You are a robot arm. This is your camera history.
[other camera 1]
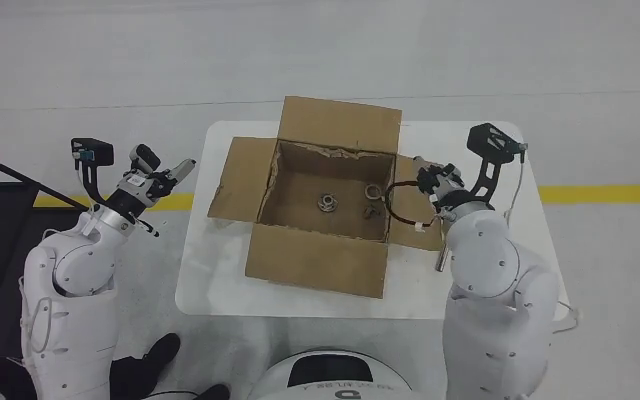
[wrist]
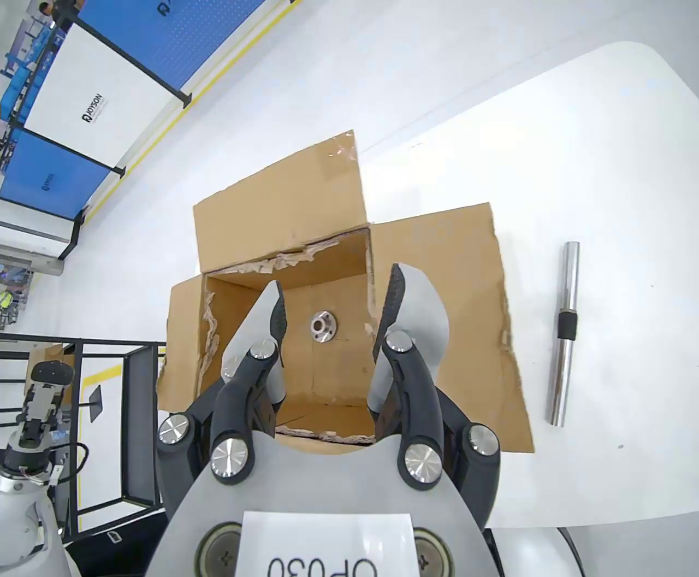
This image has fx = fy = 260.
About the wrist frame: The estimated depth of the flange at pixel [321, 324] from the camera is 0.476 m.
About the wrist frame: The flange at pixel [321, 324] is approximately 0.050 m in width.
